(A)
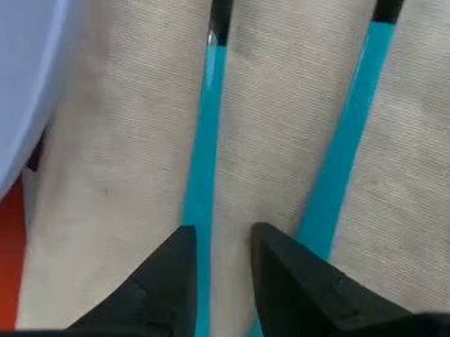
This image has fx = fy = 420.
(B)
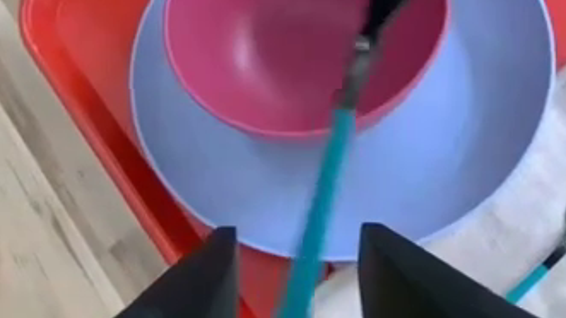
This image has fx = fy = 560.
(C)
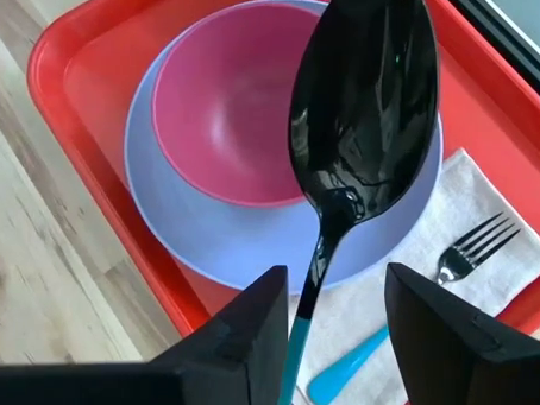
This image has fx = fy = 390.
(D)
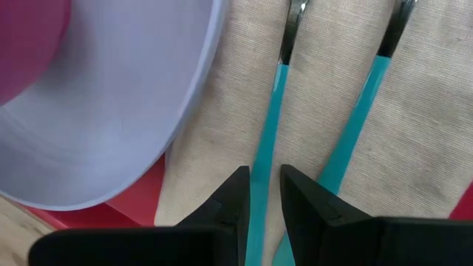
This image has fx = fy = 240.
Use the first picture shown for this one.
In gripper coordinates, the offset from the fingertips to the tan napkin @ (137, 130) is 2.3 cm left, 2.6 cm up and 1.3 cm forward.
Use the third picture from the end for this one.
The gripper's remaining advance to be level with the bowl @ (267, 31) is 26.8 cm.
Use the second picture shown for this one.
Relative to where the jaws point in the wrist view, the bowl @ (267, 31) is 0.3 cm up.
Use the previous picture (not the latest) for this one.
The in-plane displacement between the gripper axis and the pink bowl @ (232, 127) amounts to 6.6 cm left and 1.1 cm up.
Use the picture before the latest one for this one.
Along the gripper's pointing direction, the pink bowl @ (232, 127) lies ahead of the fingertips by 22.8 cm.
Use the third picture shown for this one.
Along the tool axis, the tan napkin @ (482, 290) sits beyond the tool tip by 17.2 cm.
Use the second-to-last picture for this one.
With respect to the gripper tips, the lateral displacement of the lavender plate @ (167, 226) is 11.3 cm left.
